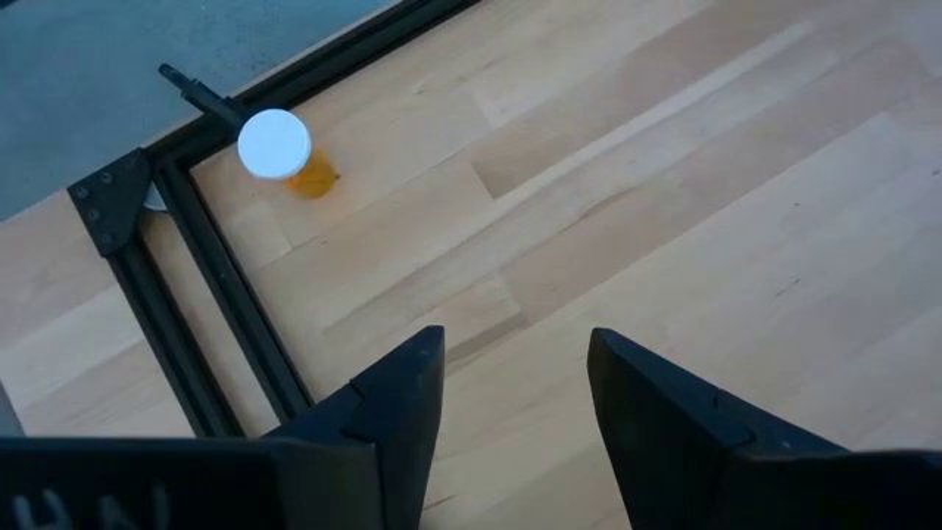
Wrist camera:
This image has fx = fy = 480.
Along the direction of approach, how far does the orange bottle seen at x=280, y=152 lie ahead of the tips in inches? Format: JSON
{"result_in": 8.6}

Before approaching the orange bottle seen at x=280, y=152, how far must I move horizontally and vertically to be lined up in inches? Format: JSON Count right and up as positive.
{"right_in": -5.4, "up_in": 0.9}

